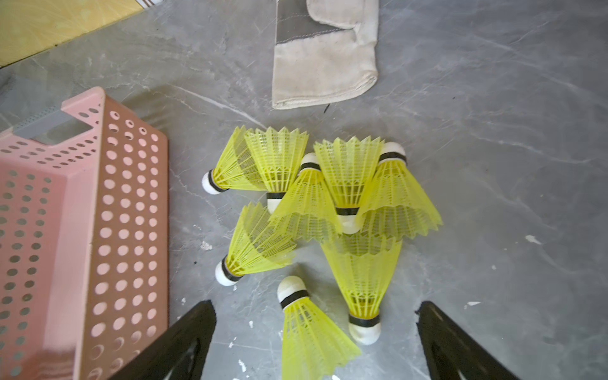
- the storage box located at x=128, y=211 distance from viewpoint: 8.5 in
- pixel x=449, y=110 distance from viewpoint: 8.4 in
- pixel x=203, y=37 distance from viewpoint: 13.2 in
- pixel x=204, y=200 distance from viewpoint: 10.3 in
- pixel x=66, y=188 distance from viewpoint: 12.7 in
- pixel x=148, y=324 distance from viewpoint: 8.4 in
